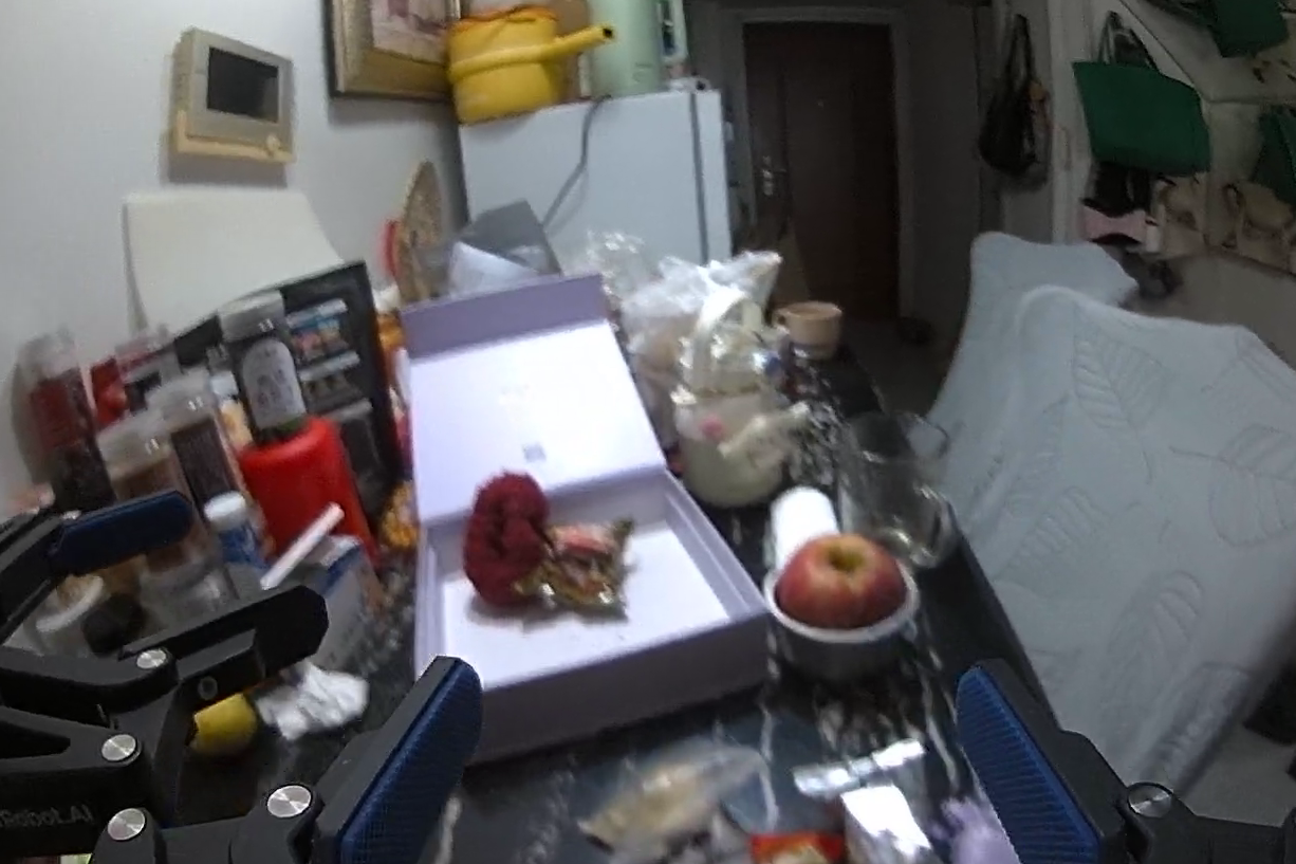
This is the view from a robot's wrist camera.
To bring the box @ (519, 374) over to the red apple, does the robot need to move it down or up in the image? Down
Imagine someone sliding the box @ (519, 374) over to the red apple. Right or left, in the image? Right
Is the red apple under 100 millimetres across? Yes
depth check: moving the box @ (519, 374) to the red apple, does it go closer to the camera or farther from it? Closer
